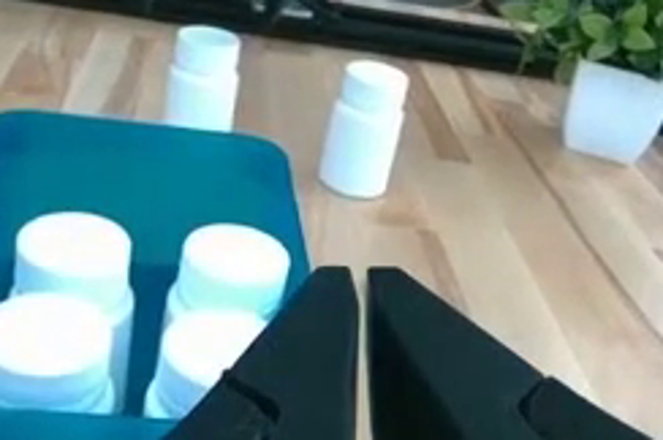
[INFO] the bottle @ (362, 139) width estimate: 1.5 inches.
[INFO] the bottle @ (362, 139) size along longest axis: 3.0 inches.
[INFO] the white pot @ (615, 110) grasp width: 2.4 inches.
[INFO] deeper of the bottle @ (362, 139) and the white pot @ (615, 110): The white pot.
